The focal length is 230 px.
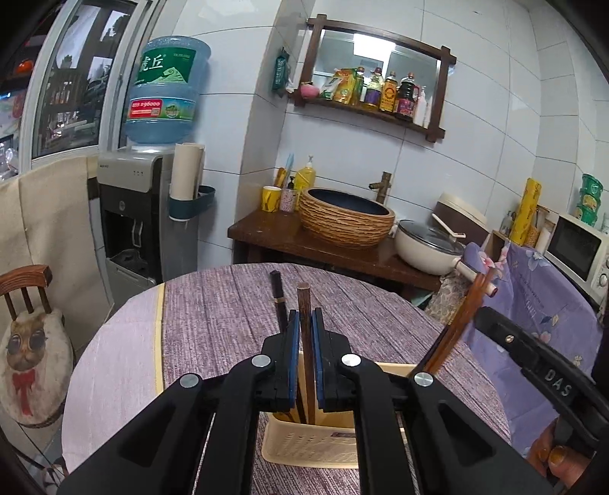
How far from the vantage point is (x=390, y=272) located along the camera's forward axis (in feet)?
2.452

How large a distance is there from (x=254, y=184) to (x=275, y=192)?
0.117m

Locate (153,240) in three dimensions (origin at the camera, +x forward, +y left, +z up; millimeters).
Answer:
(622, 478, 49)

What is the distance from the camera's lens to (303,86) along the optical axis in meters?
0.858

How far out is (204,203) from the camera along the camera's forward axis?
2.306 ft

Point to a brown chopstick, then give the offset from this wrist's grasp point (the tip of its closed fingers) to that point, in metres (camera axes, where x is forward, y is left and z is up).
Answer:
(305, 308), offset (-0.011, 0.000, 0.007)

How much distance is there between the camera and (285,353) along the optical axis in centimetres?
8.4

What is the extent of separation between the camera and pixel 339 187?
110.8cm

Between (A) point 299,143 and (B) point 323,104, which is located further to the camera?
(A) point 299,143

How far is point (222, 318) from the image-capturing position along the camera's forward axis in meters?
0.398

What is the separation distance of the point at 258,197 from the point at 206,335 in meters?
0.771

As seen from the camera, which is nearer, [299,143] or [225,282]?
[225,282]

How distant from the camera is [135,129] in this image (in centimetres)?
51.0

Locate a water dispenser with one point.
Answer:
(141, 213)

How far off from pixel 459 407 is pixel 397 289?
812mm

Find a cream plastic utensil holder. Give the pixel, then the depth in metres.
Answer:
(308, 446), 0.150 metres

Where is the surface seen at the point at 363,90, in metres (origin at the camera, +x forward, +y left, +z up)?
(0.843, -0.265, 0.750)

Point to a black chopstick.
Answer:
(277, 289)

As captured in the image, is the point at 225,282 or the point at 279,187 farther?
the point at 279,187

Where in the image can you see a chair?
(27, 305)

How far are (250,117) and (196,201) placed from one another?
0.343 metres

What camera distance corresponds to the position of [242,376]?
0.221 feet
